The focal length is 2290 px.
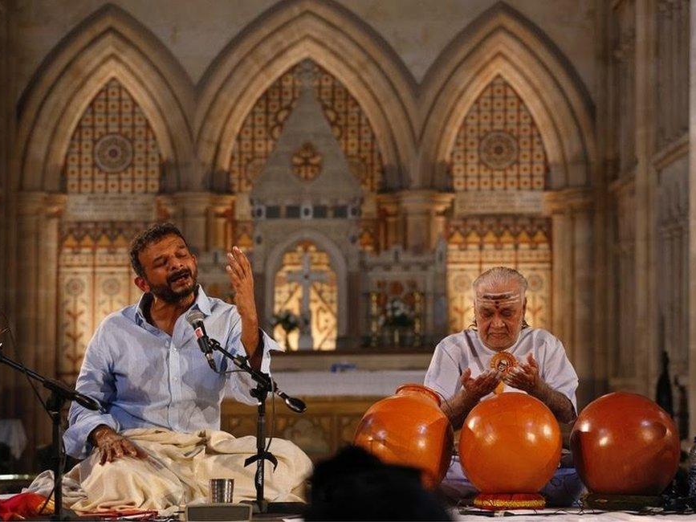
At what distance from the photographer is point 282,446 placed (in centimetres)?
834

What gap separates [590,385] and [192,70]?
552cm

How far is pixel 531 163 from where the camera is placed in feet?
83.1

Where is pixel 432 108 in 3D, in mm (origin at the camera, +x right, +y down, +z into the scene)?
(914, -1649, 24837)

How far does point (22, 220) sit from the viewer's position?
2472 centimetres

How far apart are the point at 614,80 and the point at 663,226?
11.9ft

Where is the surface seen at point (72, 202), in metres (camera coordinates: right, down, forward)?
(-3.06, -0.65, 25.53)

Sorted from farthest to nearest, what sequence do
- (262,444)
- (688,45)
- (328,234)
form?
(328,234) → (688,45) → (262,444)

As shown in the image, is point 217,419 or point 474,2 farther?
point 474,2

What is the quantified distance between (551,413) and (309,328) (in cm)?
1451

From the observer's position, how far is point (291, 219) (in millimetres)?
23389

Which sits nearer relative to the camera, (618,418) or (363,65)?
(618,418)

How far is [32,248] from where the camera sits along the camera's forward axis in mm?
24720

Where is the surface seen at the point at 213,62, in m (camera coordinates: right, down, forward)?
(-1.47, -2.17, 25.01)

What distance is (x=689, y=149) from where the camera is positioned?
60.4 feet

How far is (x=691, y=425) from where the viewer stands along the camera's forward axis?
16.6m

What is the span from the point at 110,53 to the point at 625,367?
6.63 meters

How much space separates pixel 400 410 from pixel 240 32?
56.7 feet

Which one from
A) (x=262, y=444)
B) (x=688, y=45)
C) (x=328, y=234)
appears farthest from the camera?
(x=328, y=234)

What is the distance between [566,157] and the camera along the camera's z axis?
81.3 ft

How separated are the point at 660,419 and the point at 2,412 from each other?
16.2m

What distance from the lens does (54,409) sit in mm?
7240

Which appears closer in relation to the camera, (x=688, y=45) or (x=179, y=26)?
(x=688, y=45)
